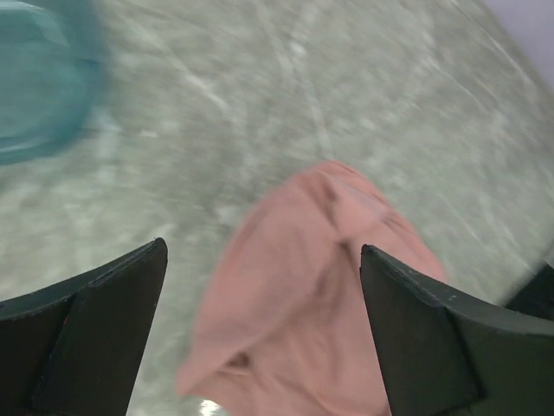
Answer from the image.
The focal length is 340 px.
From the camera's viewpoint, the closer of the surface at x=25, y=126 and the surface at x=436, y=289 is the surface at x=436, y=289.
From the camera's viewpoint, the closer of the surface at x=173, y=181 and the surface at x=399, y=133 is the surface at x=173, y=181.
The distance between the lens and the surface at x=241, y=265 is 0.341 metres.
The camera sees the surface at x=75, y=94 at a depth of 0.376 metres.
